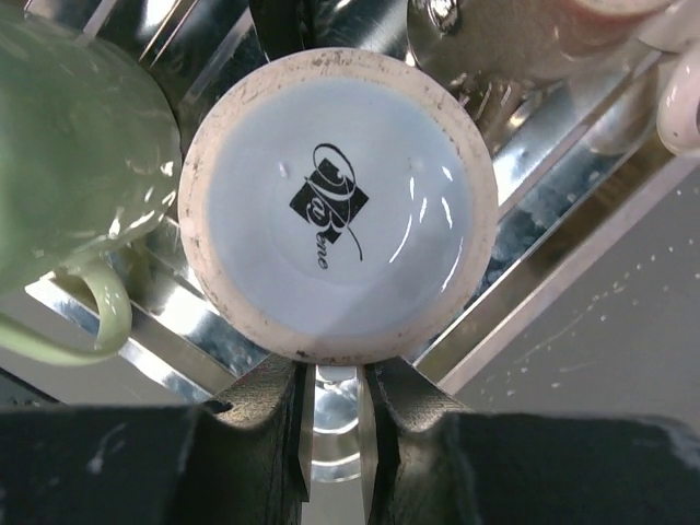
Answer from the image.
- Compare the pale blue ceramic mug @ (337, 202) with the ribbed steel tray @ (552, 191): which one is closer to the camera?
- The pale blue ceramic mug
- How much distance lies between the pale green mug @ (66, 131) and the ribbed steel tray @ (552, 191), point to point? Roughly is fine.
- 18 centimetres
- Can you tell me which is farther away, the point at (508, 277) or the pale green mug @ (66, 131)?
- The point at (508, 277)
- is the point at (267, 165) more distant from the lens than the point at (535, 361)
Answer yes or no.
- No
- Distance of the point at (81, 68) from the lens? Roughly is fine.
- 12 centimetres
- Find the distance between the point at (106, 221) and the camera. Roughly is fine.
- 13 centimetres
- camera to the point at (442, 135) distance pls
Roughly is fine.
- 8 centimetres
